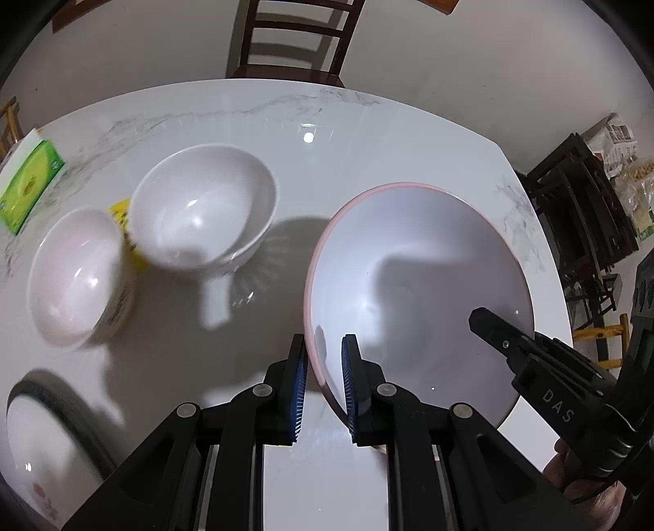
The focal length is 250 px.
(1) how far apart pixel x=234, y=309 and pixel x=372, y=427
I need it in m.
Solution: About 0.156 m apart.
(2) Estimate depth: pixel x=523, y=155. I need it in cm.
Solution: Roughly 121.8 cm from the viewpoint.
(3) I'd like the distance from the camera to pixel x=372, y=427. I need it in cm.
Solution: Approximately 6.7 cm.
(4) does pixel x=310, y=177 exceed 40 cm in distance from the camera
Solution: No.
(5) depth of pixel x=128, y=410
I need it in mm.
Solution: Looks like 137 mm.
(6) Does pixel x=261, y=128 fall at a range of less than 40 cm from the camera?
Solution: Yes.
